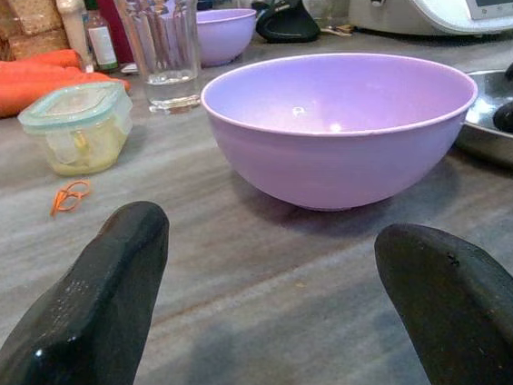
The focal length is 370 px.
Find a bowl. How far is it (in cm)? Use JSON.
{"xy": [349, 122], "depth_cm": 25.6}
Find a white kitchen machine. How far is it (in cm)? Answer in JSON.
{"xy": [410, 11], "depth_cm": 52.2}
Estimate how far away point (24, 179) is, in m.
0.283
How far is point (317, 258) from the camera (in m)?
0.182
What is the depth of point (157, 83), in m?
0.362
